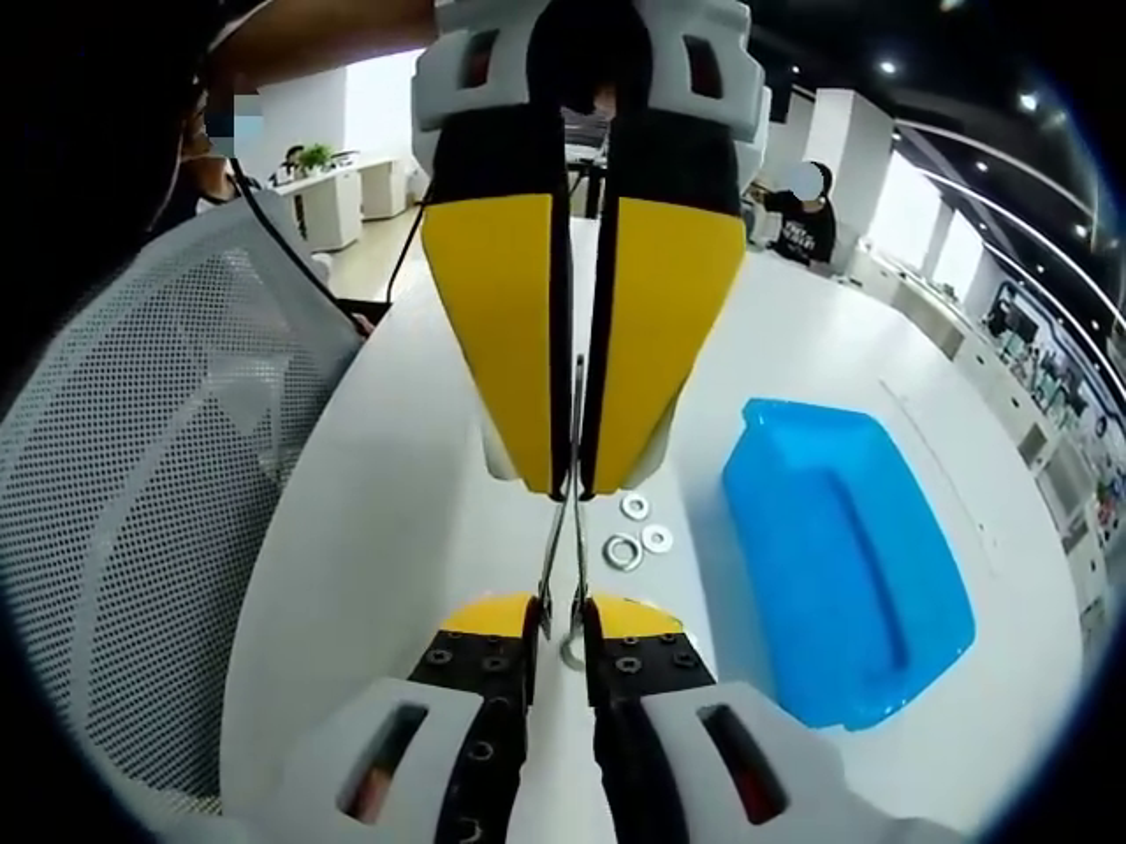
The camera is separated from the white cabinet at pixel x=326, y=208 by 217.4 centimetres.
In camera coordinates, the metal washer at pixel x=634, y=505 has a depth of 18.8 centimetres.
